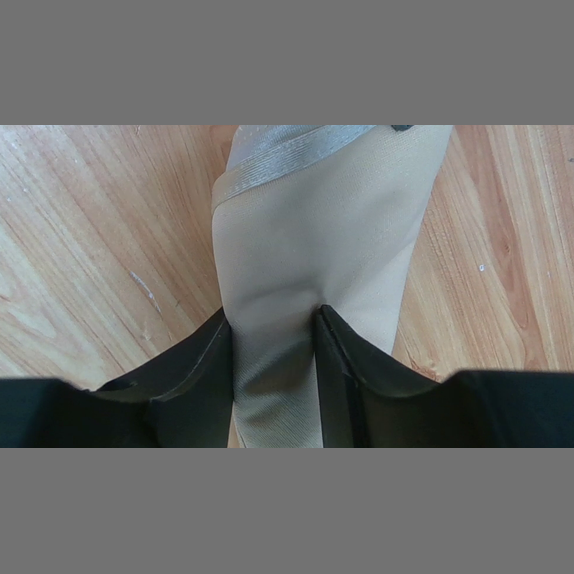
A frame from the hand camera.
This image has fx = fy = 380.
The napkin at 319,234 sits 0.132 m from the camera.
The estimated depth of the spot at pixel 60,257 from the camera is 0.127 m.
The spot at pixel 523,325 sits 0.207 m from the camera.
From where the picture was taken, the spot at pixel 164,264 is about 0.138 m away.
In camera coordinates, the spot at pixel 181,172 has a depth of 0.129 m.
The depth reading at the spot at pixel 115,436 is 0.048 m.
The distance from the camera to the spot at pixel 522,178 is 0.175 m.
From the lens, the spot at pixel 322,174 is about 0.124 m away.
